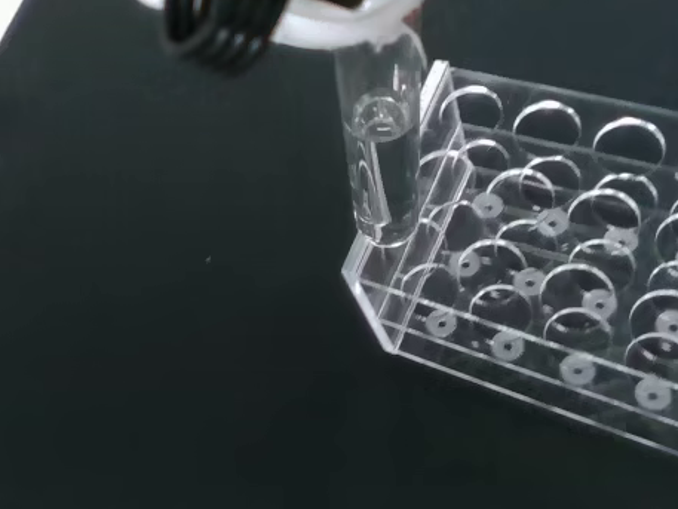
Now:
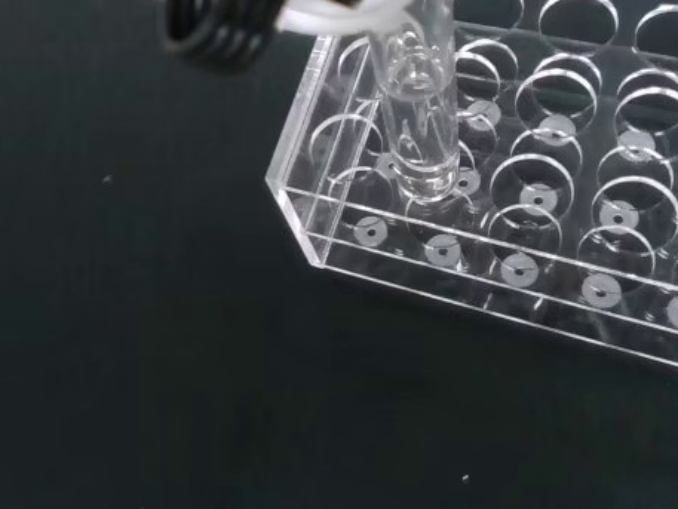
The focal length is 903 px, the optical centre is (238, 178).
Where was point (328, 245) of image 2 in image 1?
[401, 334]
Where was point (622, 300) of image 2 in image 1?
[670, 405]
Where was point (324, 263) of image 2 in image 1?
[396, 349]
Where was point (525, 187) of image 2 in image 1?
[585, 293]
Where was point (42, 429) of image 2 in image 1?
[138, 479]
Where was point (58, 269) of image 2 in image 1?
[162, 337]
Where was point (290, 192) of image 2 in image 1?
[364, 284]
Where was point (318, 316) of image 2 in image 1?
[388, 398]
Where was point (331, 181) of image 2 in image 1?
[403, 277]
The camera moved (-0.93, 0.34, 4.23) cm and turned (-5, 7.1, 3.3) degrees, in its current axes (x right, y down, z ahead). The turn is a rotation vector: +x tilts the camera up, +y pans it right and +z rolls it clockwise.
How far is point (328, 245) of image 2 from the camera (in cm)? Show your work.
Match in image 1: (401, 334)
Lens distortion: small
Without the rotation = (401, 334) rotated by (5, -7.1, -3.3) degrees = (292, 246)
Parallax in x = 292 - 328 = -36 px
Pixels from centre = 292 - 238 = 54 px
Depth = (focal length * move right - pixels from centre * move ahead) / parallax = (903 * (-0.93) - 54 * 4.23) / (-36) = (-839.79 - 228.42) / (-36) = -1068.21 / (-36) = 29.7 cm
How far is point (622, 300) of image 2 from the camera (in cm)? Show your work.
Match in image 1: (670, 405)
Lens distortion: small
Without the rotation = (670, 405) rotated by (5, -7.1, -3.3) degrees = (543, 293)
Parallax in x = 543 - 622 = -79 px
Pixels from centre = 543 - 238 = 305 px
Depth = (focal length * move right - pixels from centre * move ahead) / parallax = (903 * (-0.93) - 305 * 4.23) / (-79) = (-839.79 - 1290.15) / (-79) = -2129.94 / (-79) = 27.0 cm
